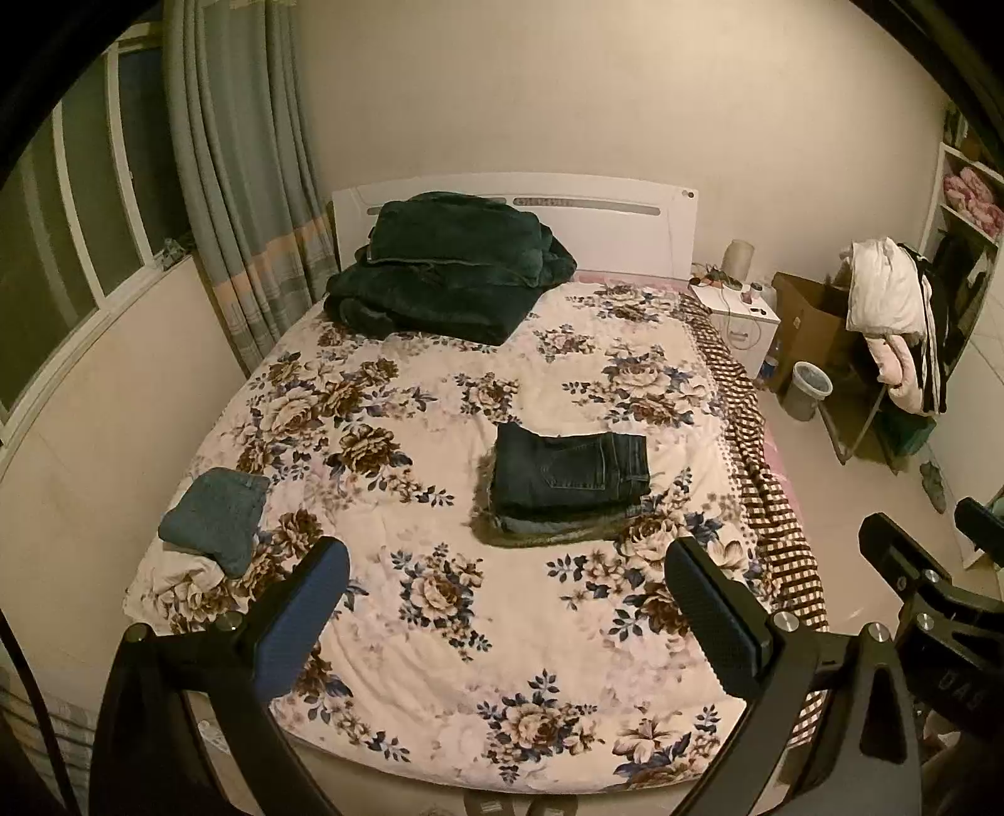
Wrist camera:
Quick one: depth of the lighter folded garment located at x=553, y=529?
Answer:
Close to 73.8 cm.
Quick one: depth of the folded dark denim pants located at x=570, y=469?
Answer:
Close to 75.3 cm.
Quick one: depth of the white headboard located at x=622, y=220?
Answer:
Close to 161.4 cm.
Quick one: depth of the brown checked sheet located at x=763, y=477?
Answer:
Close to 86.1 cm.
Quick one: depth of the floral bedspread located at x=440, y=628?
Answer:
Close to 65.7 cm.
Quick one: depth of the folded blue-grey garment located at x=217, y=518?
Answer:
Close to 71.3 cm.
